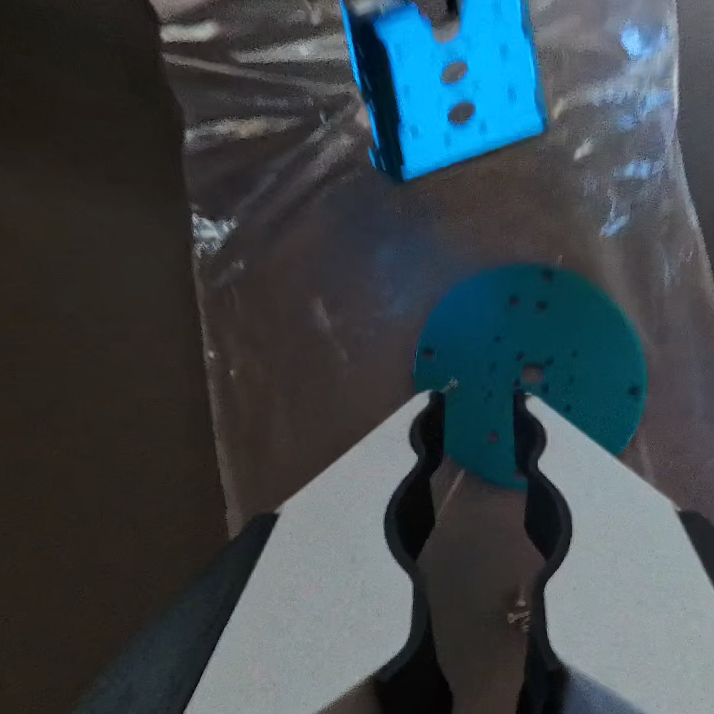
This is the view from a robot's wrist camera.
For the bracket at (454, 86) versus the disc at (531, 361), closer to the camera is the bracket.
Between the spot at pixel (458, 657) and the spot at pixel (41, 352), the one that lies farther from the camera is the spot at pixel (41, 352).
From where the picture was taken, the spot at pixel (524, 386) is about 19 cm away.
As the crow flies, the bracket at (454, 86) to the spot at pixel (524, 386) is 9 cm.
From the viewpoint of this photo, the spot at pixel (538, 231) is 21 cm away.
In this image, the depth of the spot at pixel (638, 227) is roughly 20 cm.
